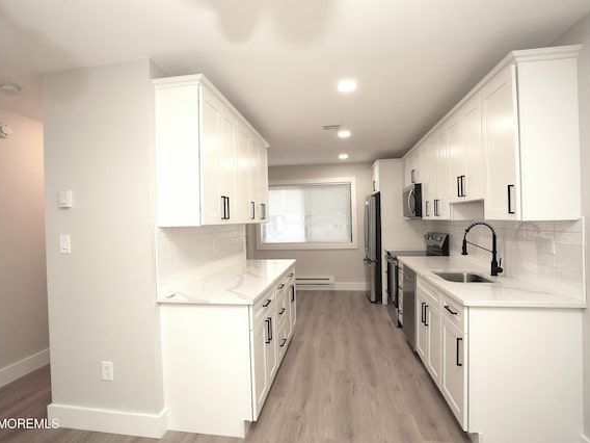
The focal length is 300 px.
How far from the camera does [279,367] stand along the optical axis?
2.93 meters

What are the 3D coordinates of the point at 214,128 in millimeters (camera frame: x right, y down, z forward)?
(-608, -697, 2276)

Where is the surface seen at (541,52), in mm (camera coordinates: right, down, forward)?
(1425, -976, 1801)

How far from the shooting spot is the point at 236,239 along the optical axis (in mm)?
3839

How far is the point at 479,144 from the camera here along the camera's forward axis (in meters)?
2.30

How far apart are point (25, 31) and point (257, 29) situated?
131 cm

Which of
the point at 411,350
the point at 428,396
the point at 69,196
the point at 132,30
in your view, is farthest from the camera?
the point at 411,350

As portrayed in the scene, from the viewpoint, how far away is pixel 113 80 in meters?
2.04

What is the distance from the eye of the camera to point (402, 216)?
196 inches

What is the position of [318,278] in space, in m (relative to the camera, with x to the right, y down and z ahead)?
(0.45, 1.12, 6.03)

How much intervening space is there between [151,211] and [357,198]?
15.0 ft

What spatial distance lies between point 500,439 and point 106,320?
8.54 ft

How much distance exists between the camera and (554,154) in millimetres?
1819

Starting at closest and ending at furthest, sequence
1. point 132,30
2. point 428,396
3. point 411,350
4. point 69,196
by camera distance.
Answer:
point 132,30
point 69,196
point 428,396
point 411,350

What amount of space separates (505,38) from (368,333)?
318cm

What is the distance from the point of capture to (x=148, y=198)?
79.1 inches

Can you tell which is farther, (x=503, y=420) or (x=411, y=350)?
(x=411, y=350)

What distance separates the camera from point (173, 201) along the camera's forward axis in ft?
6.79

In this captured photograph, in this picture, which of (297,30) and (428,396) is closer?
(297,30)

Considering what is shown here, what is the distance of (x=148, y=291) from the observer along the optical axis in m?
2.01

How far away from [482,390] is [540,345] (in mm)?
427

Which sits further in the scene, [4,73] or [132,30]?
[4,73]

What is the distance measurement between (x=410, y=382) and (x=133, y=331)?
7.53 feet
